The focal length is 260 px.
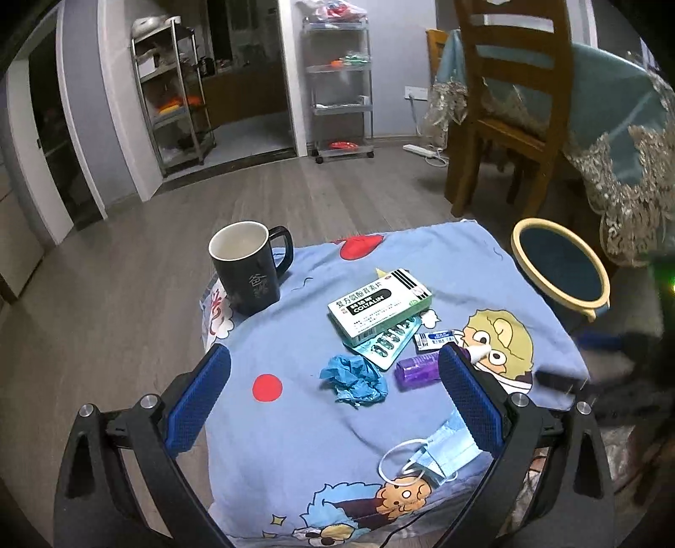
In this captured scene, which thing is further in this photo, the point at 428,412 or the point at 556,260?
the point at 556,260

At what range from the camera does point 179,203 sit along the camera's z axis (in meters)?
1.234

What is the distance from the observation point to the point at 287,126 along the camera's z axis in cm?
221.9

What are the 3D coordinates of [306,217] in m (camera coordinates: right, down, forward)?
(-0.111, -0.224, 0.976)

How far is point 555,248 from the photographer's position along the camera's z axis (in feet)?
1.483

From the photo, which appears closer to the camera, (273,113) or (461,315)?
(461,315)

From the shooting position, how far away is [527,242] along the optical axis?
18.27 inches

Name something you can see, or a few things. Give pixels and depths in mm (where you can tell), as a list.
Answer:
- crumpled blue wad [355, 380]: 261 mm
- blue face mask [439, 455]: 182 mm
- wooden chair [520, 72]
- black mug [249, 270]: 302 mm
- blue cartoon cloth [295, 422]: 251 mm
- purple tube [418, 369]: 266 mm

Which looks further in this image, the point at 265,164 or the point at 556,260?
the point at 265,164

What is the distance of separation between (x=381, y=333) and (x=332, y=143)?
4.497 ft

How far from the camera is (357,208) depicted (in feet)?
3.280

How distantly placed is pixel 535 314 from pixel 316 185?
3.510 feet

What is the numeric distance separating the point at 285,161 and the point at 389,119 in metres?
0.733

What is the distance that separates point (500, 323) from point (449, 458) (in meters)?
0.222

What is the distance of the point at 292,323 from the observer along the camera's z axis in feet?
1.139

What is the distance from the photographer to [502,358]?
0.918 feet

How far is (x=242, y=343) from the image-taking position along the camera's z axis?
1.061 ft

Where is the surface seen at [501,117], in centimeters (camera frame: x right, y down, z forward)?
(53.4, -50.7, 59.0)
